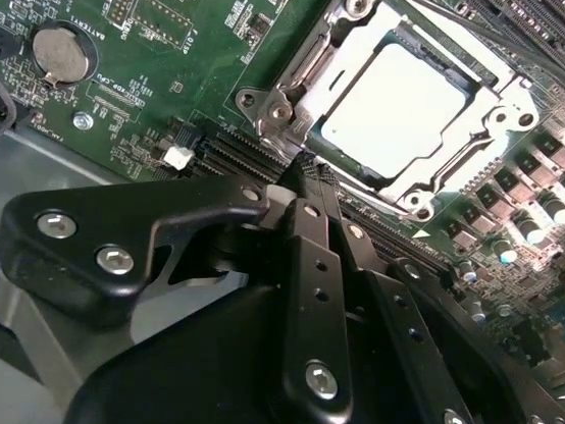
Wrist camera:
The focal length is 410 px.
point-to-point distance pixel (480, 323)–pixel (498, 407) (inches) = 6
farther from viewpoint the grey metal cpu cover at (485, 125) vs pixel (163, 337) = grey metal cpu cover at (485, 125)
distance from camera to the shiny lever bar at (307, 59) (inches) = 6
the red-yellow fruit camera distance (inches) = not found
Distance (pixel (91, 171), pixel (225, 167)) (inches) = 2
